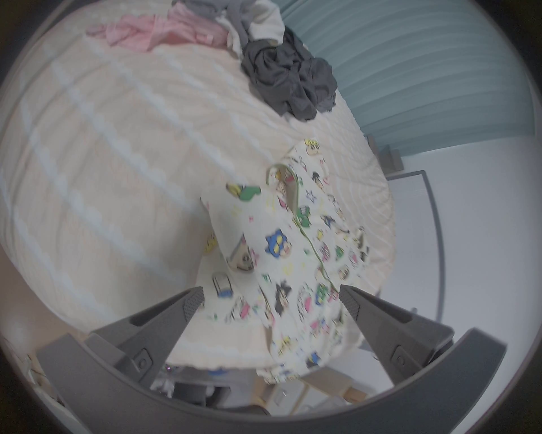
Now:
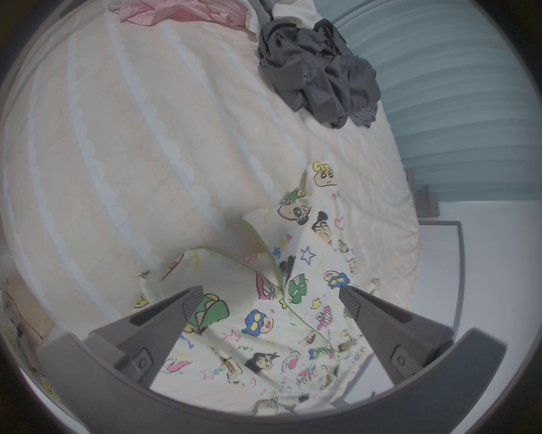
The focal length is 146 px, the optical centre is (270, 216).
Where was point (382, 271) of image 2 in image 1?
[365, 222]
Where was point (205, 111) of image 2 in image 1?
[233, 128]
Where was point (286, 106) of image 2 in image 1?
[275, 113]
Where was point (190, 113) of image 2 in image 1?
[224, 131]
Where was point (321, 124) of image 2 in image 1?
[299, 121]
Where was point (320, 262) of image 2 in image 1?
[324, 217]
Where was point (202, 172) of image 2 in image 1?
[246, 171]
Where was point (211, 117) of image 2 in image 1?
[238, 132]
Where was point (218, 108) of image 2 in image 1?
[240, 124]
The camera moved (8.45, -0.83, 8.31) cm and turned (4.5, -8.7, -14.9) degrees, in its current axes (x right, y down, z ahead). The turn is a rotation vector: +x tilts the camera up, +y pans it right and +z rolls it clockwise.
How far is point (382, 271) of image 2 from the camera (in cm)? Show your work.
In image 1: (365, 222)
Lens distortion: too large to triangulate
Depth: about 42.0 cm
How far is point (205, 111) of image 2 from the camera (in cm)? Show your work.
In image 1: (233, 128)
Lens distortion: too large to triangulate
Depth: about 13.8 cm
